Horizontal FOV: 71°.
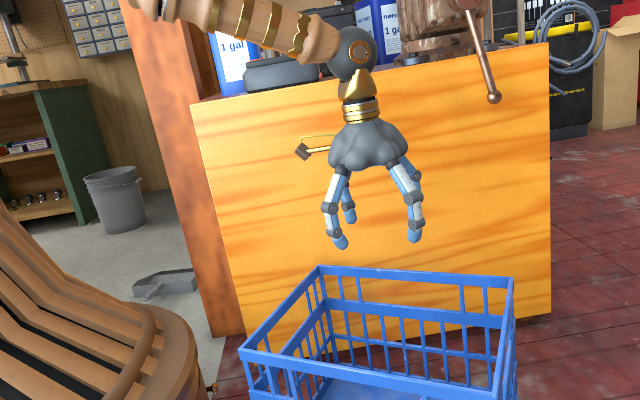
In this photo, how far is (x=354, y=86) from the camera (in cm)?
67.3

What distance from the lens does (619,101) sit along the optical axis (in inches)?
112.31

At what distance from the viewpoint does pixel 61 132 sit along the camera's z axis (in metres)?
2.70

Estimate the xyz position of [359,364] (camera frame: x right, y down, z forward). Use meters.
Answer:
(0.100, 0.418, 1.134)

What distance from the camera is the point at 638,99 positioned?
3059 millimetres

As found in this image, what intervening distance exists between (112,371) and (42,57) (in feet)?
10.11

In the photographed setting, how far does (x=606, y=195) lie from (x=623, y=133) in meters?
1.16

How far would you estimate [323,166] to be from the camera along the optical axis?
1004mm

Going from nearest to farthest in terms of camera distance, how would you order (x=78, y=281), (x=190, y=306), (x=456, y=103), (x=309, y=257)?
1. (x=78, y=281)
2. (x=456, y=103)
3. (x=309, y=257)
4. (x=190, y=306)

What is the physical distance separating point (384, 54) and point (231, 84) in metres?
0.48

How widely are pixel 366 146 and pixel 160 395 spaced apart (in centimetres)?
51.7

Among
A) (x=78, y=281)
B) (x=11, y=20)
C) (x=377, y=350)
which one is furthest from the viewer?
(x=11, y=20)

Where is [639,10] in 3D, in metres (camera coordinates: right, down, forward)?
(2.085, -1.237, 2.915)

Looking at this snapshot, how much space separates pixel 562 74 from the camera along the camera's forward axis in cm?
270.4

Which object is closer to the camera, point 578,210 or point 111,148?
point 578,210

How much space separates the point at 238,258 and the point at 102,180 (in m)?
1.69

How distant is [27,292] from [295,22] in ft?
2.10

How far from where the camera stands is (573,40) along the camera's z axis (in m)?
2.65

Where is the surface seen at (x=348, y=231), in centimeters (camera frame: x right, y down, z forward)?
(6.7, 7.4, 105.4)

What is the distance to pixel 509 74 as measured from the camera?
3.184ft

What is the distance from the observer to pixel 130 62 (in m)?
3.12

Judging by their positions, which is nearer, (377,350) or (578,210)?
(377,350)

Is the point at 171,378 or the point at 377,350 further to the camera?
the point at 377,350
